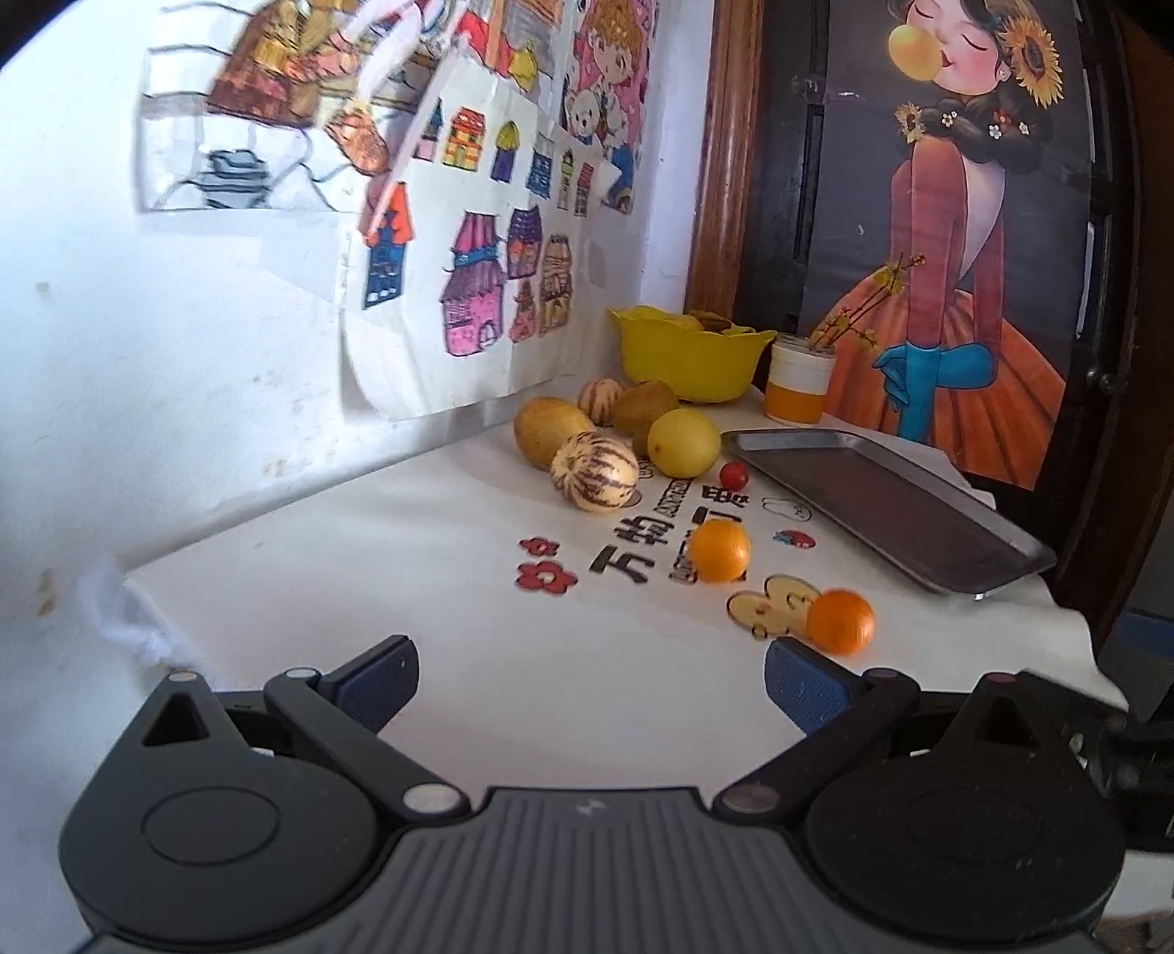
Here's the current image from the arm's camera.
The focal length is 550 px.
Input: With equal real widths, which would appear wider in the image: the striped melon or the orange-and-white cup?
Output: the striped melon
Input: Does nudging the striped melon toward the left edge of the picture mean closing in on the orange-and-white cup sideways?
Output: no
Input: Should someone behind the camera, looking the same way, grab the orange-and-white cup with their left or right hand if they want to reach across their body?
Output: left
